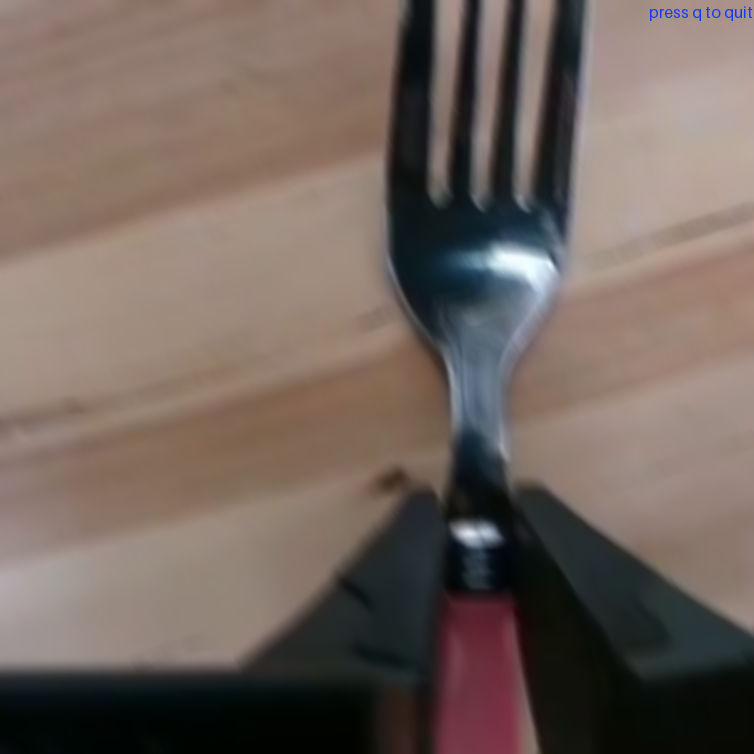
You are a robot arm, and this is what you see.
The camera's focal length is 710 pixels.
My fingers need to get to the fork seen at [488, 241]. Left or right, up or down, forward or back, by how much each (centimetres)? Right: 0.0 cm / up: 4.1 cm / forward: 0.2 cm
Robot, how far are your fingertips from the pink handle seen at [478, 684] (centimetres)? 2.4 cm
